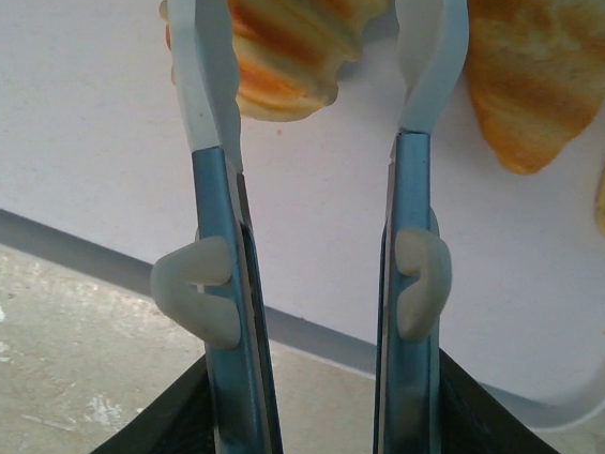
[request] For the shortest reach from an image edge to the tray near (91, 119), should the arm enter from the left or right edge?
Options: right | left
[reply] left
[request] If the photo were cut vertically halfway between the croissant near (531, 66) and the ridged roll near (285, 44), would the croissant near (531, 66) be on the left or right piece?
Options: left | right
[reply] right
[request] If every pixel's x is replaced by image width minus x, does the croissant near (531, 66) then sit to the left or right of the ridged roll near (285, 44)?
Options: left | right
[reply] left
